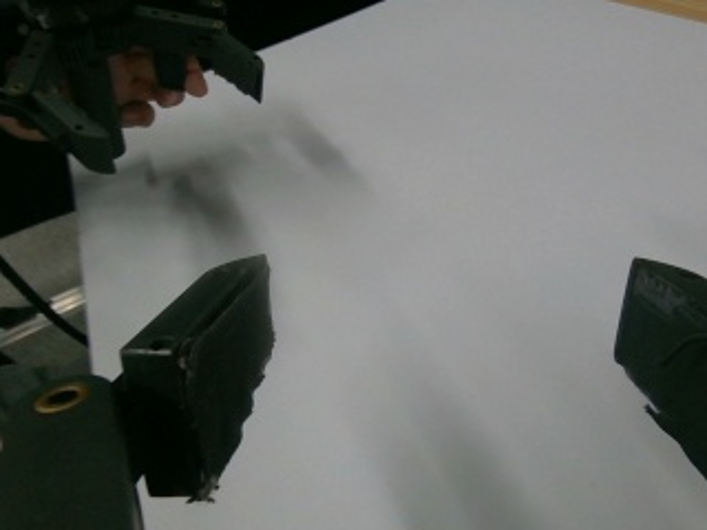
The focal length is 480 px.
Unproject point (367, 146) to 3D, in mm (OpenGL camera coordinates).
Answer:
(11, 87, -352)

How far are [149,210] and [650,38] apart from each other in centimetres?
41.3

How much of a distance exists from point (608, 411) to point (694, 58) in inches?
11.74

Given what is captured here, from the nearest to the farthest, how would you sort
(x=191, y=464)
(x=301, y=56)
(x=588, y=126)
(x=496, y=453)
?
1. (x=191, y=464)
2. (x=496, y=453)
3. (x=588, y=126)
4. (x=301, y=56)

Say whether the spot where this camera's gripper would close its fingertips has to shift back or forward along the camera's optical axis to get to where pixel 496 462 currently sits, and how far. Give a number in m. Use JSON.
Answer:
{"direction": "forward", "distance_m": 0.068}

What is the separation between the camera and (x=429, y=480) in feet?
0.59

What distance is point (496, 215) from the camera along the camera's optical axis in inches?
10.64

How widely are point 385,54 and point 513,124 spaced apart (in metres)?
0.18

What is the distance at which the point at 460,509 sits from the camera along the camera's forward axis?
6.76 inches

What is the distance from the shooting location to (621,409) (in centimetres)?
17.8

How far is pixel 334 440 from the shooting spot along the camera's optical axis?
8.02 inches

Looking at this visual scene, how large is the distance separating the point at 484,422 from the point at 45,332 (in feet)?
4.14

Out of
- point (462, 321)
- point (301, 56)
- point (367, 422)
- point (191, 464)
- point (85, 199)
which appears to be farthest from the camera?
point (301, 56)

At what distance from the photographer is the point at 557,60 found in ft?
1.22

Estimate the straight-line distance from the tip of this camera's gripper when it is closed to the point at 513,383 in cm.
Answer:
10.9

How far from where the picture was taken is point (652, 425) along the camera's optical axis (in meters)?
0.17

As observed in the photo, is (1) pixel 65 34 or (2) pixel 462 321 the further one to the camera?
(1) pixel 65 34

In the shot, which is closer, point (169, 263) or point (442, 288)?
point (442, 288)

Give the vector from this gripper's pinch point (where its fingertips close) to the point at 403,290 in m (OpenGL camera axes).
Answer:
(0.007, -0.005, -0.139)

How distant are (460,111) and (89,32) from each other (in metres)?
0.24

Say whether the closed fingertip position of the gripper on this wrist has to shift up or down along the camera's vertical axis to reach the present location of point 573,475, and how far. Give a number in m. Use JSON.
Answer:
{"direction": "down", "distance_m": 0.069}

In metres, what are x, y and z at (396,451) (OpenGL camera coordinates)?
(0.018, -0.076, -0.193)

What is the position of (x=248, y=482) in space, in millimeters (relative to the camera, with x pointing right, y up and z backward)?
(-43, -90, -202)

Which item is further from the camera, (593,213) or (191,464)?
(593,213)

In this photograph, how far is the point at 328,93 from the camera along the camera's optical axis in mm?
426

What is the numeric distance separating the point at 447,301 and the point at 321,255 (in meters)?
0.08

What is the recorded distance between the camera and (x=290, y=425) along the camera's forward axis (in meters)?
0.21
